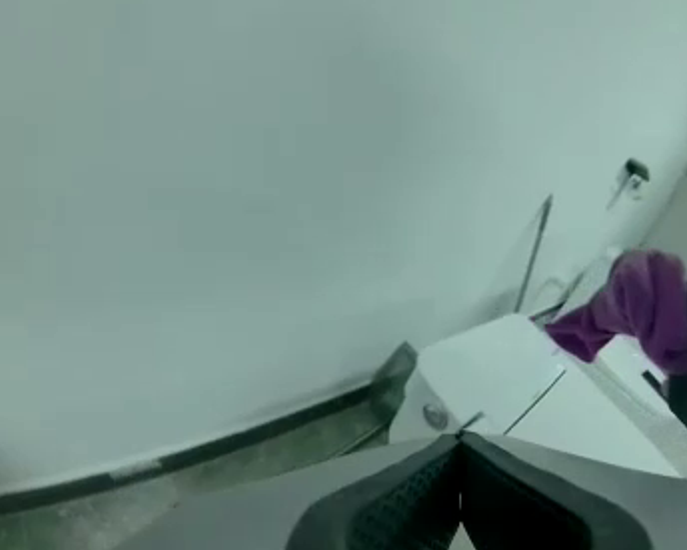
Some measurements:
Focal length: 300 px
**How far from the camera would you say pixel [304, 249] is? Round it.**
51 cm

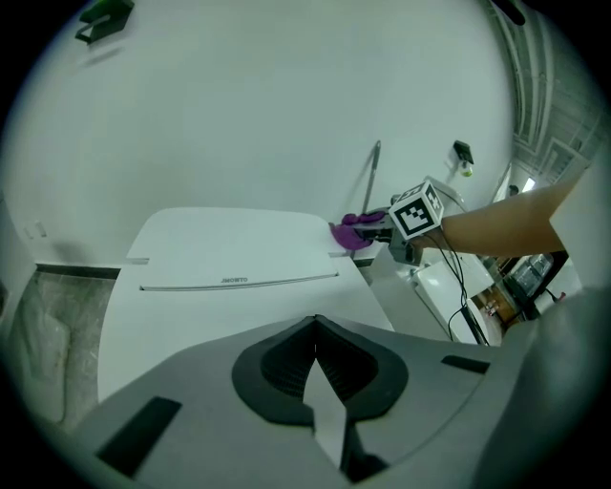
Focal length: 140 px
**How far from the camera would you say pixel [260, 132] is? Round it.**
36 cm

